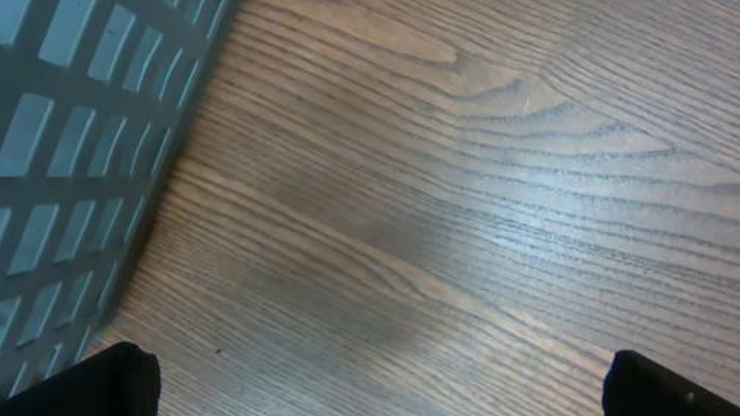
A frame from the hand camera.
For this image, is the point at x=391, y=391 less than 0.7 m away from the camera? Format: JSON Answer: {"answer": true}
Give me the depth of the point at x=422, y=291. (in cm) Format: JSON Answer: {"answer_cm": 27.5}
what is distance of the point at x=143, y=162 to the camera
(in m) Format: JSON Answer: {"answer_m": 0.223}
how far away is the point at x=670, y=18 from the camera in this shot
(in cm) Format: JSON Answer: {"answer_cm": 26.0}
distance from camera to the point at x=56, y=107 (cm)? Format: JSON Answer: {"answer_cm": 14.7}
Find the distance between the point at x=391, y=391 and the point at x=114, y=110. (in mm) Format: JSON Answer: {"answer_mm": 206}
